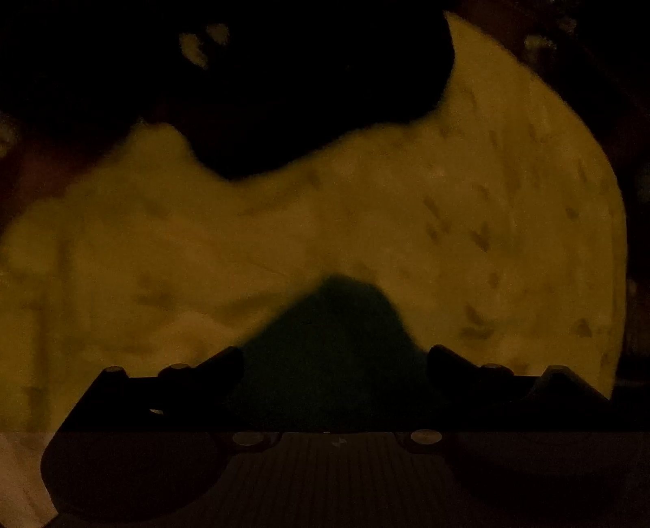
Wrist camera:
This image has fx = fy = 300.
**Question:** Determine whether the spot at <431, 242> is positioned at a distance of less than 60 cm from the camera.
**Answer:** yes

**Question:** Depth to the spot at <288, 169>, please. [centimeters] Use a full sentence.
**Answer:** Along the camera's viewing axis, the spot at <288, 169> is 27.4 cm out.

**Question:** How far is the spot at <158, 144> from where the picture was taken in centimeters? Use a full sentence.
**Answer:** The distance from the camera to the spot at <158, 144> comes out to 26.0 cm.

